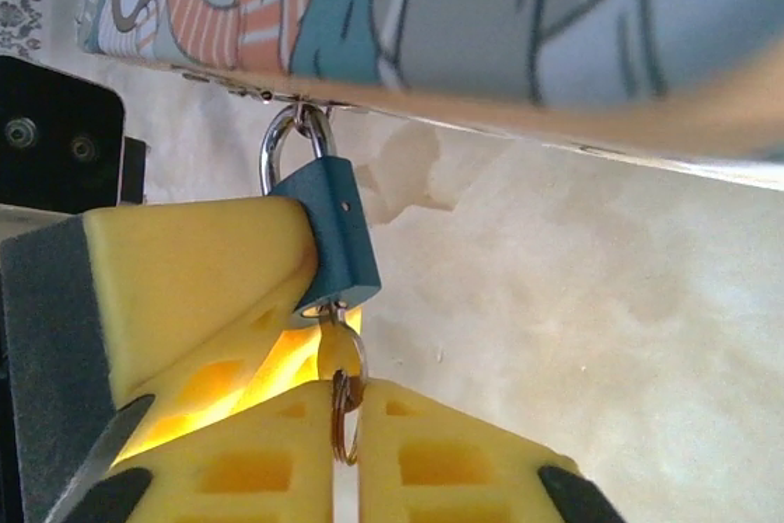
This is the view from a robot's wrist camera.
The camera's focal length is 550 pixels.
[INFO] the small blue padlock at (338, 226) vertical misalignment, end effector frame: 0.03 m up
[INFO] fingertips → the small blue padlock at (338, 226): 0.03 m
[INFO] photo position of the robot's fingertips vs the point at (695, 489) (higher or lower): higher
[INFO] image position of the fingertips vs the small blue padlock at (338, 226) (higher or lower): lower
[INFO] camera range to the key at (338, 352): 0.10 m
